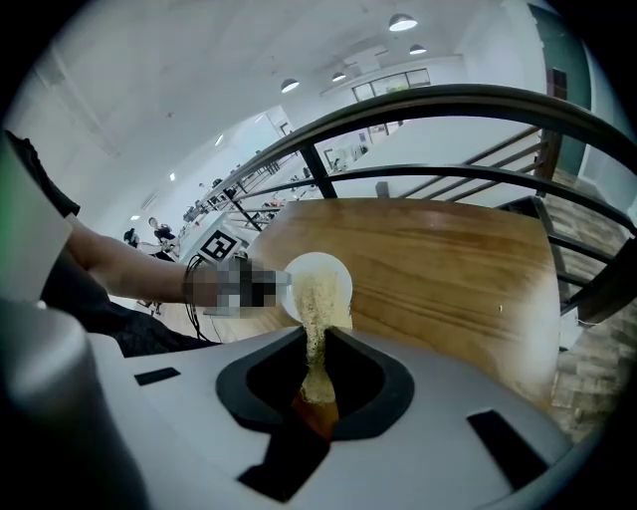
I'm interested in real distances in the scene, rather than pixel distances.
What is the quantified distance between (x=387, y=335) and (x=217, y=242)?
0.356m

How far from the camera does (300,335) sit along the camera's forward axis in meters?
0.095

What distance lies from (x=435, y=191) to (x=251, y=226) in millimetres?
2648

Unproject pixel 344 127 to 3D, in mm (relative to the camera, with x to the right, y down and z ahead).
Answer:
(89, -388, 383)

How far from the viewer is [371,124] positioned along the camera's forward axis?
337 mm

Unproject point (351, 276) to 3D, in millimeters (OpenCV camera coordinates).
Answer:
(84, 55, 344)

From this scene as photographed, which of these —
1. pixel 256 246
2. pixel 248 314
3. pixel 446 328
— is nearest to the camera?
pixel 446 328

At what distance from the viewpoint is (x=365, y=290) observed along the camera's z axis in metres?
0.308

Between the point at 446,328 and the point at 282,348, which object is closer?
the point at 282,348

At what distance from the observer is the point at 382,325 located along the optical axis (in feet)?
0.822

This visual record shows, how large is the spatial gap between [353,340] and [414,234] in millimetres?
342

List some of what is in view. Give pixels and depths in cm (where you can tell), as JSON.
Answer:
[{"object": "plate", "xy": [320, 261]}, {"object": "sponge", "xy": [318, 328], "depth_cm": 10.1}]

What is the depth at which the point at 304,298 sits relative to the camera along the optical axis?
105 millimetres

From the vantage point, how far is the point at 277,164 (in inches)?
197.83

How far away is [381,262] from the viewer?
32.9 cm

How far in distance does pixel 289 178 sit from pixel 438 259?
554.3 centimetres

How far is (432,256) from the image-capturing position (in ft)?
0.903
